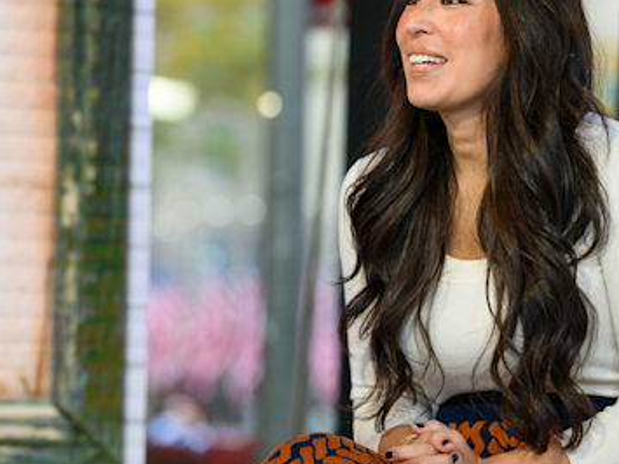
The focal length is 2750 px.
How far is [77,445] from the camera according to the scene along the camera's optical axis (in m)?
5.98

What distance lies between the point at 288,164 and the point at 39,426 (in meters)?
7.18

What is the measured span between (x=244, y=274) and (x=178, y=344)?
47cm

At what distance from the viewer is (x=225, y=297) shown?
43.6ft

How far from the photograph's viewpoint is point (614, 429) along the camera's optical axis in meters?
3.54

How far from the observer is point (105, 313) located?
19.8 feet

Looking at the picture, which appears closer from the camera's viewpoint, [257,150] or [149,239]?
[149,239]

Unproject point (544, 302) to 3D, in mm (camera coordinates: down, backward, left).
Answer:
(92, -3576, -307)

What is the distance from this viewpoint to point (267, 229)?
12996 millimetres

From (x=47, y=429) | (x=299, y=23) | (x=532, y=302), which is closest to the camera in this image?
(x=532, y=302)

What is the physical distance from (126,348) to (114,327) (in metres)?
0.06

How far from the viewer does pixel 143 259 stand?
6.07 metres

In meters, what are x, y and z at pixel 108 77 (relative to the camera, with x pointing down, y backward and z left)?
(-0.34, -6.04, 0.44)

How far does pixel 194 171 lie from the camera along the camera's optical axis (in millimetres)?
13941

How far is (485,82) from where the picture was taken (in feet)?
12.6

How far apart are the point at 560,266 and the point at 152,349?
9.89 m

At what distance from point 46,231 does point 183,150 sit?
8.00 meters

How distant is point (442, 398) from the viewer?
3.97 metres

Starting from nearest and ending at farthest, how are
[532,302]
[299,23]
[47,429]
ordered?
1. [532,302]
2. [47,429]
3. [299,23]

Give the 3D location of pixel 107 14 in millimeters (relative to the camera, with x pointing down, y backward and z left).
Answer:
(-478, -6068, 446)

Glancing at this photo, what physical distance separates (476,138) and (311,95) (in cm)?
929

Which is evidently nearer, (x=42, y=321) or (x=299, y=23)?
(x=42, y=321)

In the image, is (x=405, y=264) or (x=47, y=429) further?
(x=47, y=429)
